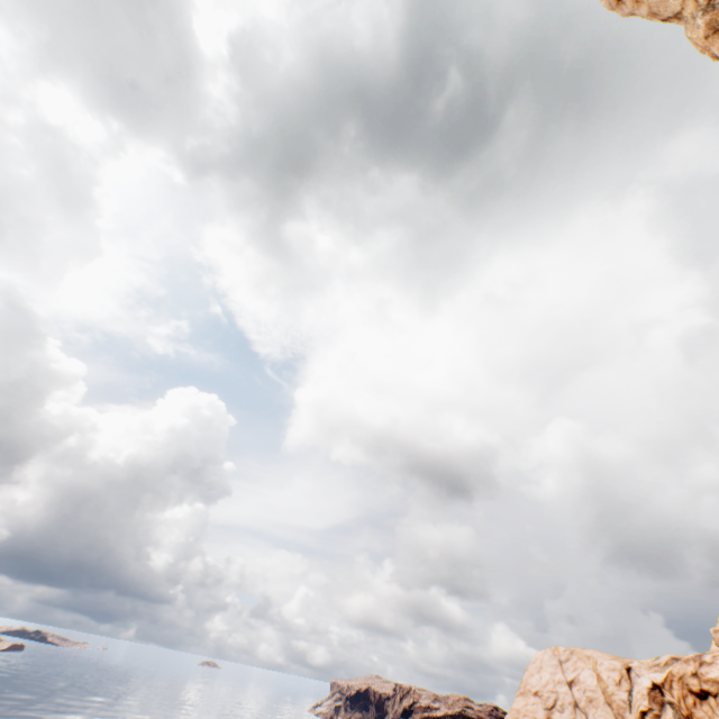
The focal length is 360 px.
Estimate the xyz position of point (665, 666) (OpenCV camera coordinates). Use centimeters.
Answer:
(4995, 5013, 5866)

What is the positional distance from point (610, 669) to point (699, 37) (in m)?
91.6

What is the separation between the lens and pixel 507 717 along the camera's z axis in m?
72.3

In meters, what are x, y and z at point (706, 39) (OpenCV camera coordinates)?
(13.99, -12.90, 14.51)

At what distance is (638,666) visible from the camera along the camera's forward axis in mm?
63031

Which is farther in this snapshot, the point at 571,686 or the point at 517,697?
the point at 517,697

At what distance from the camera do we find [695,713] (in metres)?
43.4

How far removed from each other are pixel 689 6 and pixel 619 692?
3606 inches

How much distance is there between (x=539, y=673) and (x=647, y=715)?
31574 mm

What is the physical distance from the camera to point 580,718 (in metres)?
65.3

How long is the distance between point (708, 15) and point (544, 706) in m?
102

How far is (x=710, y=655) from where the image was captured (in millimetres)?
44969

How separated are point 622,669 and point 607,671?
284 cm

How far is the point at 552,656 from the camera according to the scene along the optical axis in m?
77.1

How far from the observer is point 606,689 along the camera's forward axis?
6419 centimetres

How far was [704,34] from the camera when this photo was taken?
14.3m

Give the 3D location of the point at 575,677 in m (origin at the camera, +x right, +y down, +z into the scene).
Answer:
(42.56, 62.68, 70.75)

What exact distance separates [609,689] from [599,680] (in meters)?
2.41

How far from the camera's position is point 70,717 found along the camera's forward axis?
75.9 m
